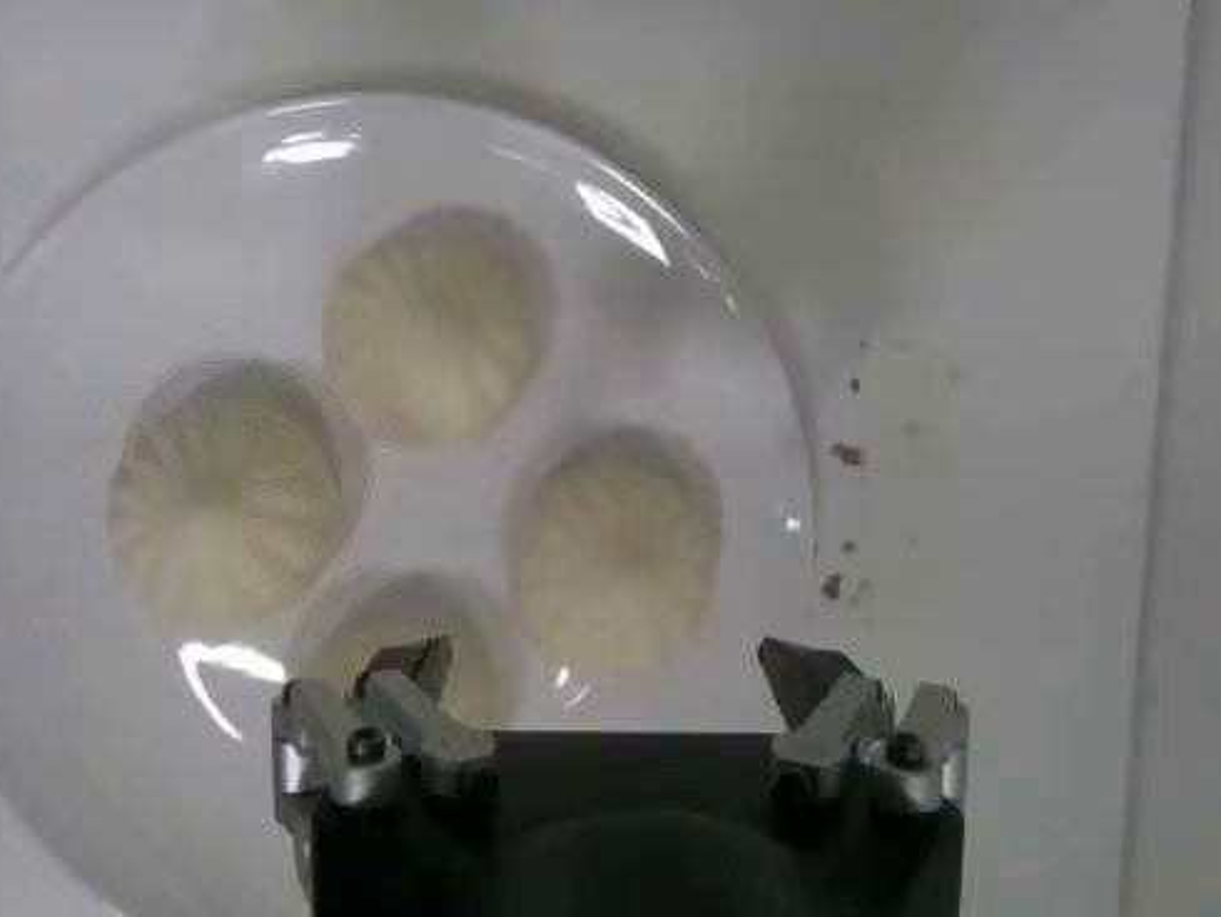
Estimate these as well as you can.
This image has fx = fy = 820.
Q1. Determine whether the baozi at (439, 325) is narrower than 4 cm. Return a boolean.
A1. false

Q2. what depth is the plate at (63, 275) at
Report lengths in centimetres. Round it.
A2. 28 cm

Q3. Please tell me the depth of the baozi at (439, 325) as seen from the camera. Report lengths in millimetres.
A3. 309 mm

